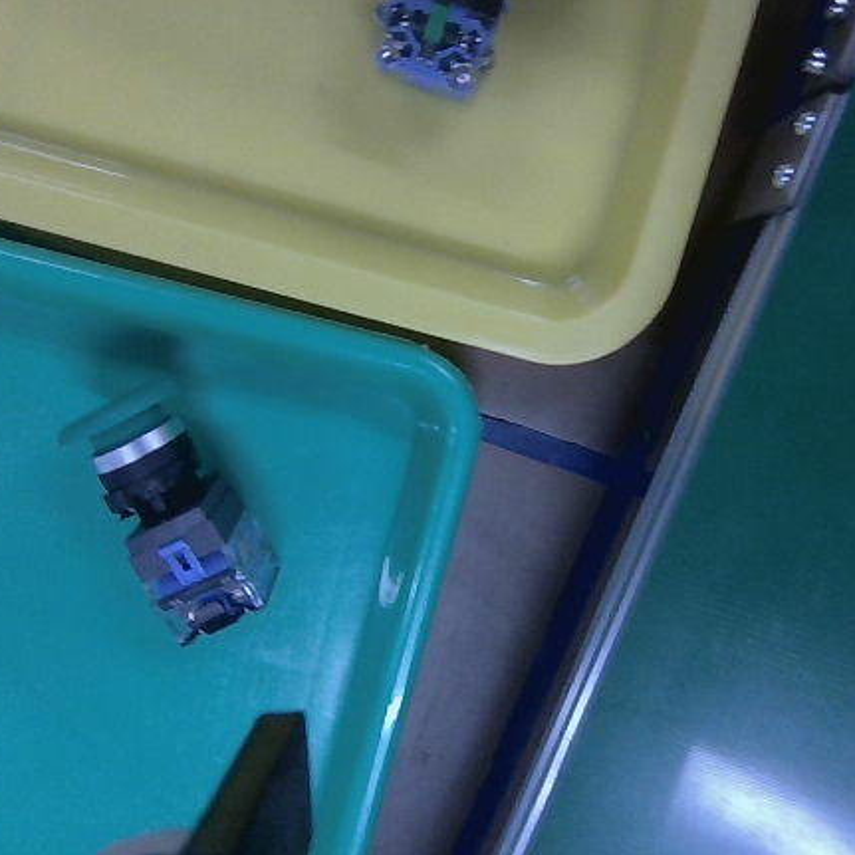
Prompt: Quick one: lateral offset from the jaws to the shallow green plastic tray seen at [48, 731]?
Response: 0.176 m to the left

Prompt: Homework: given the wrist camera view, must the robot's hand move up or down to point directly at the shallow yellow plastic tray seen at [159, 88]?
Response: Up

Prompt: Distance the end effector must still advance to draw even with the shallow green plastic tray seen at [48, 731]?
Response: Roughly 0.156 m

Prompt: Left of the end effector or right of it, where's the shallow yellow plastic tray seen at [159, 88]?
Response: Left

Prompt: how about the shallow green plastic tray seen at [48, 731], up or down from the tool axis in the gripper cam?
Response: Down

